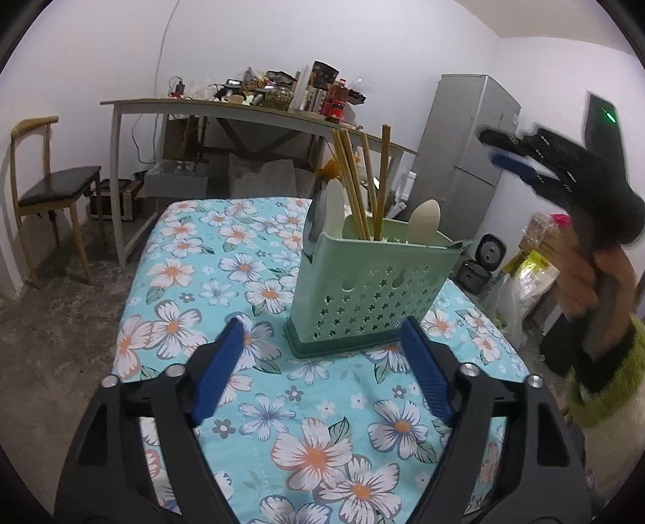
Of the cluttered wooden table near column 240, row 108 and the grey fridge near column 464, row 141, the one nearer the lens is the cluttered wooden table.
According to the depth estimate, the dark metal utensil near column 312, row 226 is 221 mm from the camera.
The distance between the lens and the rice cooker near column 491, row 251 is 1566 mm.
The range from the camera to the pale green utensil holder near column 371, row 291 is 238 mm.
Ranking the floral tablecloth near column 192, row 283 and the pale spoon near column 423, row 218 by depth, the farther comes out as the floral tablecloth.
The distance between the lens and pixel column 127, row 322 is 207 mm.
